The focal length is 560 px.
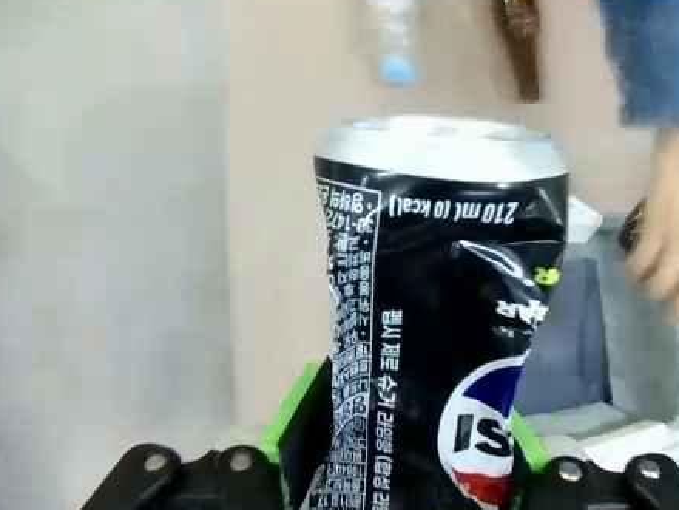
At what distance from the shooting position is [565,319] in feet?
1.842

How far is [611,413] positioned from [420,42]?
456mm

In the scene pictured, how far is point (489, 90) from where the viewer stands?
58.4 centimetres

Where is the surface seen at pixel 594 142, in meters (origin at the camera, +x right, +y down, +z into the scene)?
(0.301, -0.136, 0.605)

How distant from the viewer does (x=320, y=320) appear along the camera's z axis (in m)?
0.536

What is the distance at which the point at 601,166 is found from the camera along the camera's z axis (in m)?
0.605

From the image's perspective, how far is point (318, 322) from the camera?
1.757 feet

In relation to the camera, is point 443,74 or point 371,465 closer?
point 371,465

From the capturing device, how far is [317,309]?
53.6cm

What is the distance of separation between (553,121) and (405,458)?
1.864ft

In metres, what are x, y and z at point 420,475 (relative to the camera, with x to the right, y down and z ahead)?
(0.017, 0.047, 0.112)

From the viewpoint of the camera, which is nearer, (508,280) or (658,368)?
(508,280)

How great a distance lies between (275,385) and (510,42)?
44.4 cm

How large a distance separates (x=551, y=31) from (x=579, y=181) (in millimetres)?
186

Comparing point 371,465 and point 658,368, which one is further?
point 658,368

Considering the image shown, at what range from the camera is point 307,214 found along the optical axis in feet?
1.797

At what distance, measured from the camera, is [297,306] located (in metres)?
0.533

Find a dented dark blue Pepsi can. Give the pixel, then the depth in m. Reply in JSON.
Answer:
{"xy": [439, 345], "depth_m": 0.103}
